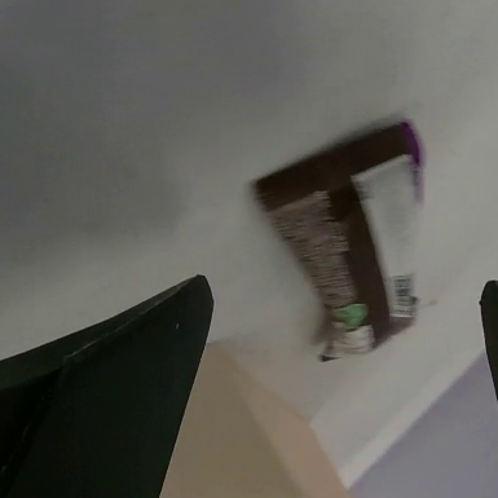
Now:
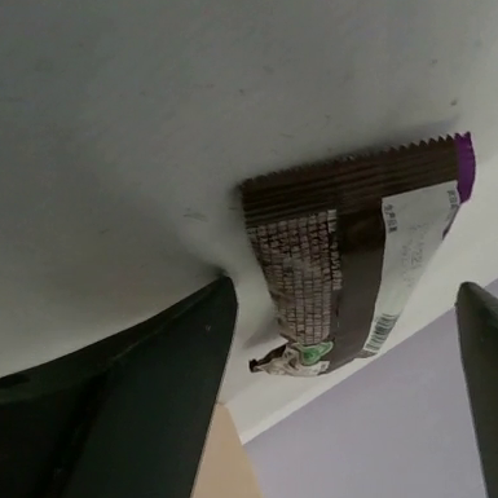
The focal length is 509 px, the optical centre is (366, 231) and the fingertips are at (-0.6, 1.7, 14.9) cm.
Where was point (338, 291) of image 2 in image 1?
[346, 253]
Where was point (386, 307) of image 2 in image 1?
[394, 267]
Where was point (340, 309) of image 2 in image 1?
[354, 270]
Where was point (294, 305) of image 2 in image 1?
[317, 271]
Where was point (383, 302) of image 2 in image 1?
[389, 262]
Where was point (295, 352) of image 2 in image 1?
[341, 324]
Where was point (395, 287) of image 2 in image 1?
[393, 247]
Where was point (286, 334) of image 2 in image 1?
[324, 302]
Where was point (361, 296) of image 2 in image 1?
[363, 255]
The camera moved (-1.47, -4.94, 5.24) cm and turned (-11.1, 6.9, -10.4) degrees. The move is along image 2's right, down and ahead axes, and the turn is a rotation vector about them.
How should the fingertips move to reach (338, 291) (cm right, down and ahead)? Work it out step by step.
Match in image 1: (346, 253)
Lens distortion: small
With the camera's turn undone = (346, 253) rotated by (11.1, -6.9, 10.4) degrees = (289, 144)
Parallax in y = 144 - 291 = -147 px
Pixels from centre = 144 - 231 = -87 px
Depth = (focal length · move down - pixels from centre · move ahead) / parallax = (509 · (-4.94) - (-87) · 5.24) / (-147) = (-2514.46 - (-455.88)) / (-147) = -2058.58 / (-147) = 14.0 cm
Right of the camera = (x - centre x) · depth / focal length = (338 - 366) · 14.0 / 509 = -0.8 cm
Down from the camera = (y - centre y) · depth / focal length = (291 - 231) · 14.0 / 509 = 1.7 cm
From the fingertips = (right, down, depth) - fingertips = (-0.8, 1.7, 14.0) - (-0.6, 1.7, 14.9) = (-0.2, 0.0, -0.9) cm
Between the fingers? yes
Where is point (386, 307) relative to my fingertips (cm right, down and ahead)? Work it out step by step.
Match in image 1: (394, 267)
Lens distortion: small
With the camera's turn undone = (394, 267) rotated by (11.1, -6.9, 10.4) degrees = (335, 167)
Parallax in y = 167 - 307 = -140 px
Pixels from centre = 167 - 231 = -64 px
Depth = (focal length · move down - pixels from centre · move ahead) / parallax = (509 · (-4.94) - (-64) · 5.24) / (-140) = (-2514.46 - (-335.36)) / (-140) = -2179.1 / (-140) = 15.6 cm
Right of the camera = (x - centre x) · depth / focal length = (386 - 366) · 15.6 / 509 = 0.6 cm
Down from the camera = (y - centre y) · depth / focal length = (307 - 231) · 15.6 / 509 = 2.3 cm
From the fingertips = (right, down, depth) - fingertips = (0.6, 2.3, 15.6) - (-0.6, 1.7, 14.9) = (1.2, 0.6, 0.7) cm
Between the fingers? yes
